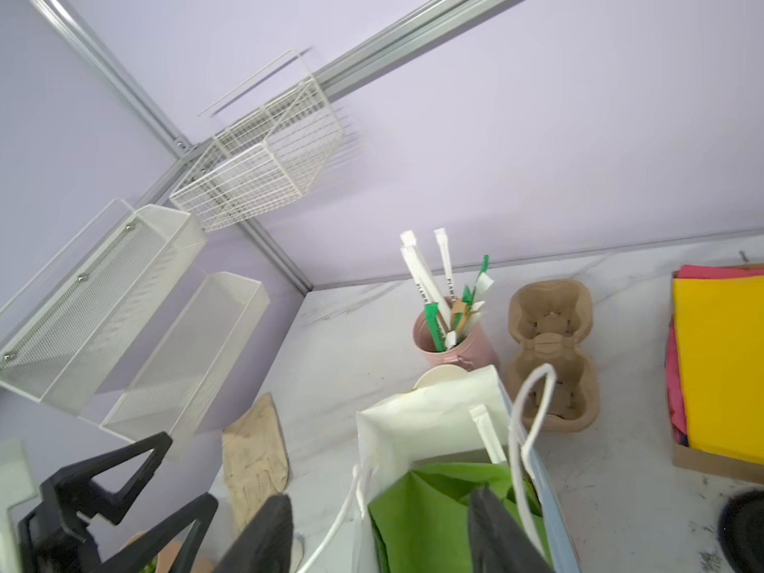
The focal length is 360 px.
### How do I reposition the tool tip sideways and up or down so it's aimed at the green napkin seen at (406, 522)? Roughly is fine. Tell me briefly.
Roughly 2 cm to the right and 16 cm down.

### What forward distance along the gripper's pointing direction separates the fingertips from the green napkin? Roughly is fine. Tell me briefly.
That'd be 10 cm.

